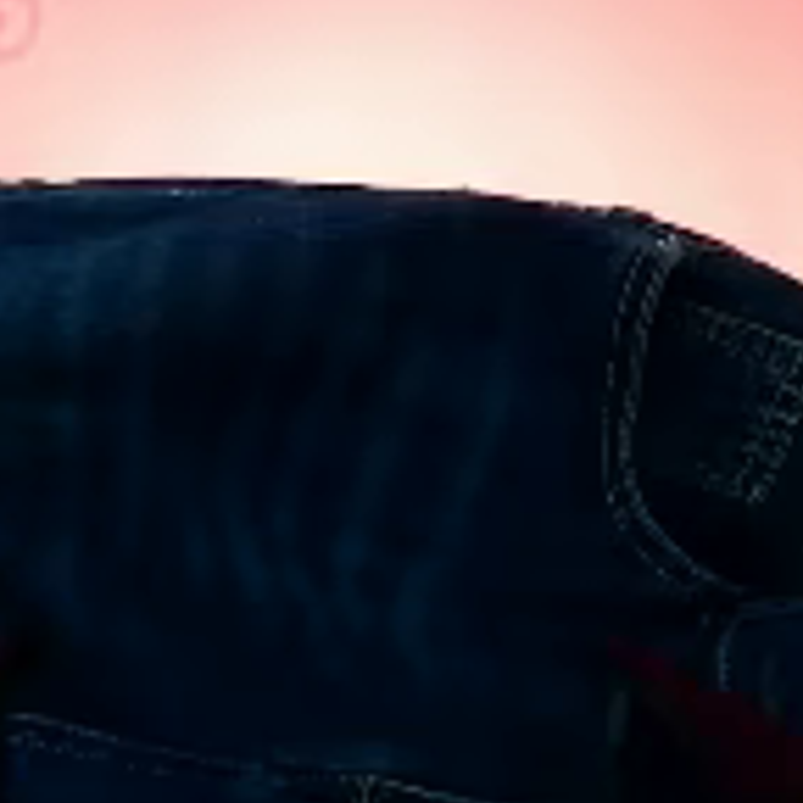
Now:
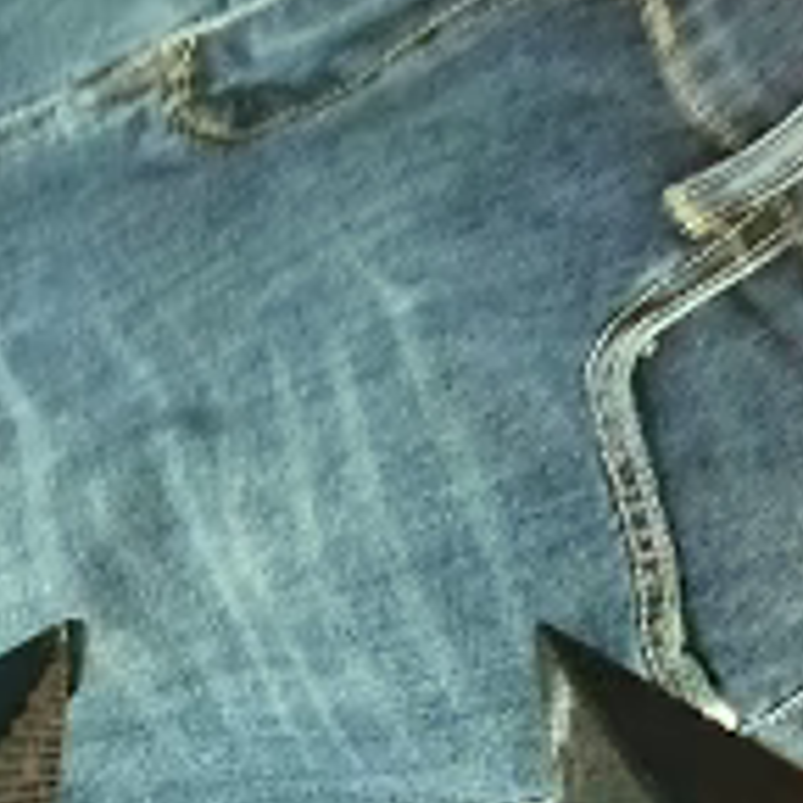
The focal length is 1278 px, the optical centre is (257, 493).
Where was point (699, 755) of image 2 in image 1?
on the gripper
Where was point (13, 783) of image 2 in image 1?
on the gripper
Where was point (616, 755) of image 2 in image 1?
on the gripper
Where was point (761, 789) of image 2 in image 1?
on the gripper
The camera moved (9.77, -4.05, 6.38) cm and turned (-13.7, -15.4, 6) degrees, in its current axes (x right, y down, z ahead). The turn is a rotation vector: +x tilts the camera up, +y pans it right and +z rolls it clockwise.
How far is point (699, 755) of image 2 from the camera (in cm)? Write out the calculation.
Same point in image 1: it moves with the camera, so can't triangulate
Estimated depth ≈ 12.5 cm
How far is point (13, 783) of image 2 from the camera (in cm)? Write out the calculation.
Same point in image 1: it moves with the camera, so can't triangulate
Estimated depth ≈ 14.1 cm
